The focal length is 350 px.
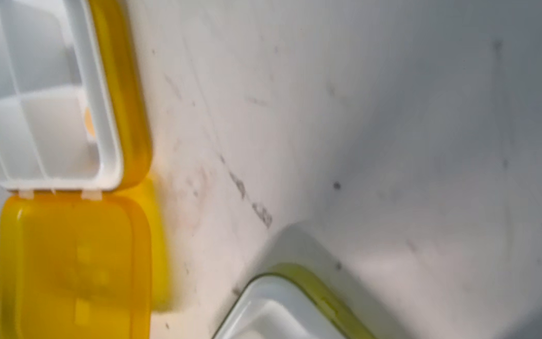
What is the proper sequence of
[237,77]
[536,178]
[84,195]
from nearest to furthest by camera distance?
[536,178] < [237,77] < [84,195]

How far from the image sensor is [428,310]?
0.294ft

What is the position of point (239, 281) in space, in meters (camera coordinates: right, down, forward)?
(-0.010, 0.038, 0.128)

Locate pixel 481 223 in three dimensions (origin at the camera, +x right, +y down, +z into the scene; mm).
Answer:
(53, 13, 79)

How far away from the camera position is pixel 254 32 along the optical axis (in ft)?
0.355

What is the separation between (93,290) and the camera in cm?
16.6

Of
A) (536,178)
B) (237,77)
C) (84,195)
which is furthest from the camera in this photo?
(84,195)

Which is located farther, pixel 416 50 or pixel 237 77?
pixel 237 77

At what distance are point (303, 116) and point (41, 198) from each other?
5.24 inches

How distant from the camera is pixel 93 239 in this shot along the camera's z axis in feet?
0.524

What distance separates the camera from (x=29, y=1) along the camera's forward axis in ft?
0.441

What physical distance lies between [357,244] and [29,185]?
145 millimetres

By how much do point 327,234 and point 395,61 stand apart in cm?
5.0

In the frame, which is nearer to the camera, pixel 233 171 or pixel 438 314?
pixel 438 314

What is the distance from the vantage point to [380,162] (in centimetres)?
9.2

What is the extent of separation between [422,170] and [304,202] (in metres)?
0.037

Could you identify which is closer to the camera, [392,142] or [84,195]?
[392,142]

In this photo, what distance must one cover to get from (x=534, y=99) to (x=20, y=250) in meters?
0.223

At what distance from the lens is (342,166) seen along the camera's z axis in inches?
3.89

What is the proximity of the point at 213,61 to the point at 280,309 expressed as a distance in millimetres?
79

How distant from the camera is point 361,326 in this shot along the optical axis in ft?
0.337

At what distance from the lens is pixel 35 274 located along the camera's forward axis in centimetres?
19.3

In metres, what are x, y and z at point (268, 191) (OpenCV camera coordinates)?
(0.000, 0.007, 0.114)
